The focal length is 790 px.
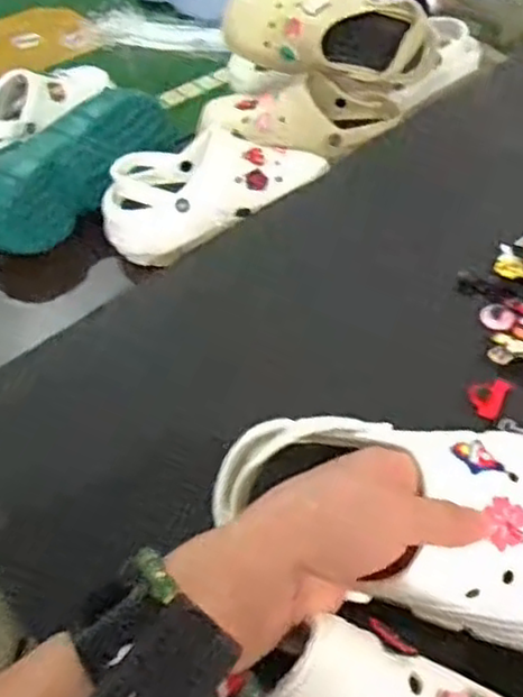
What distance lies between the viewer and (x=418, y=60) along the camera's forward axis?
893 millimetres

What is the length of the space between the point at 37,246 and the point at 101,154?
0.127 metres

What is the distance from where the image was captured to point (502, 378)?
22.73 inches

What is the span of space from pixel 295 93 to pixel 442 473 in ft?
2.037

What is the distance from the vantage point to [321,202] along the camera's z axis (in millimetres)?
823

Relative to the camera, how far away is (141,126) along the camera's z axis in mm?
955

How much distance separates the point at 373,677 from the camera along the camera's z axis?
1.143ft

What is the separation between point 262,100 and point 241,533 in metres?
0.676

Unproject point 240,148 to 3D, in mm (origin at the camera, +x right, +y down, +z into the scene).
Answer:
(-21, -213, 821)

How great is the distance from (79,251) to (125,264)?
0.095 m

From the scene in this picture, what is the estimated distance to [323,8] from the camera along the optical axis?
858mm

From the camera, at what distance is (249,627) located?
0.346m

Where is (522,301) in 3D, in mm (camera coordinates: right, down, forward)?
(212, -39, 620)

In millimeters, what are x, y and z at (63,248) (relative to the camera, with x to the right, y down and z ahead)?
(-226, -119, 926)

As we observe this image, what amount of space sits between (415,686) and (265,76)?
2.780 ft

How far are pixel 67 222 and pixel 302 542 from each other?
65.7cm

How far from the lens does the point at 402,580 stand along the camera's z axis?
387 mm

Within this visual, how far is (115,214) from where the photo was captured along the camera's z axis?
0.841 metres
